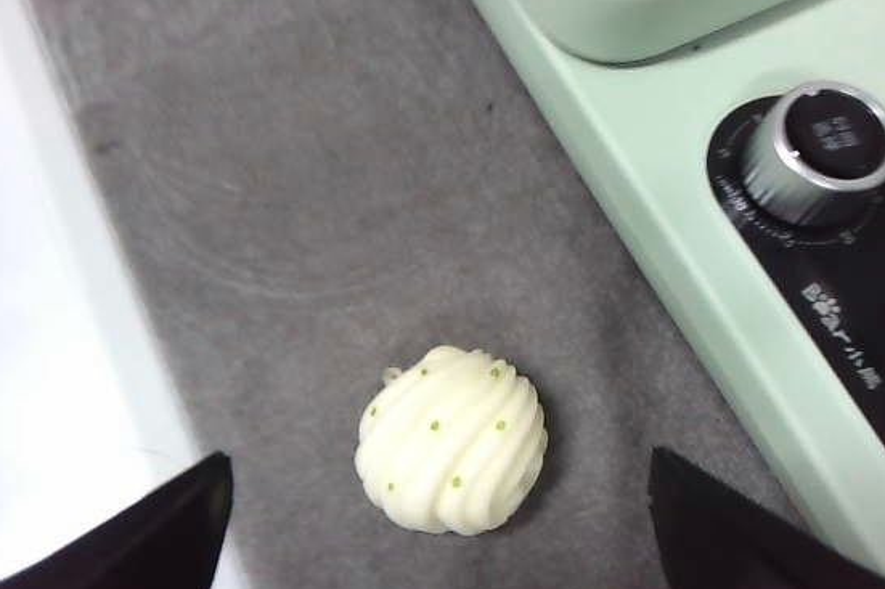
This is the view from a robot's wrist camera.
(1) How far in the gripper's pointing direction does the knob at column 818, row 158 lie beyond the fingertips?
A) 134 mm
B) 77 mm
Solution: B)
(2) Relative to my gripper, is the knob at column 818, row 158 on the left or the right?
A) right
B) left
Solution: A)
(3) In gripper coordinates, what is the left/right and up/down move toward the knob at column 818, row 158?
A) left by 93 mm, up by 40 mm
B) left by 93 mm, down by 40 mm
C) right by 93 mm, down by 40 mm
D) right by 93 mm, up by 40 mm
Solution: D)
